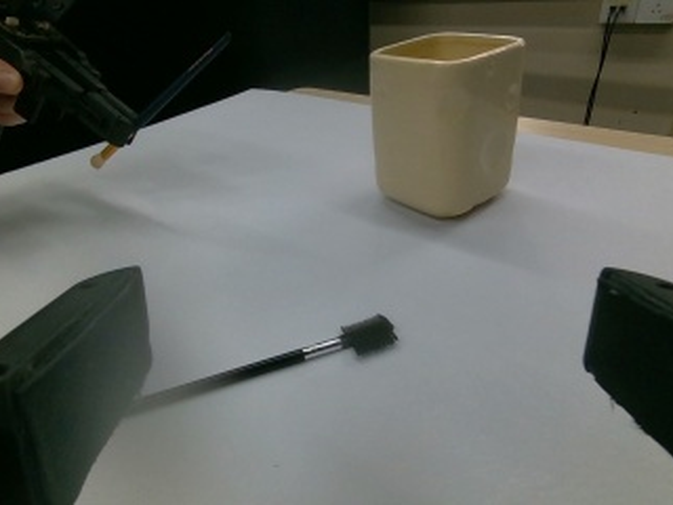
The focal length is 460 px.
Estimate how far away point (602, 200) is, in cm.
32.7
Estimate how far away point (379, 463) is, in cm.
18.2
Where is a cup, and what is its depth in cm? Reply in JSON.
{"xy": [444, 76], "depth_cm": 26.8}
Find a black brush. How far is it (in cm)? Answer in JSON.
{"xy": [366, 335], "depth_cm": 23.9}
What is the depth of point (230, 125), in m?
0.575
